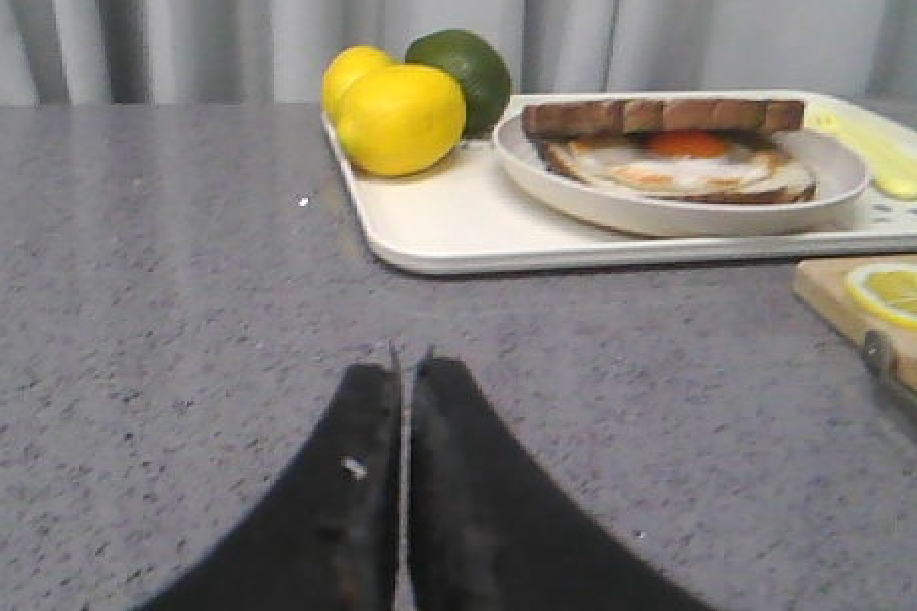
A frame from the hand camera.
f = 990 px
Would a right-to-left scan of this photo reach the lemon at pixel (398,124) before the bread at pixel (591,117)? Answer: no
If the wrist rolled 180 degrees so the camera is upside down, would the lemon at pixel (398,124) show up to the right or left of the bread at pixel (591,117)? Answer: right
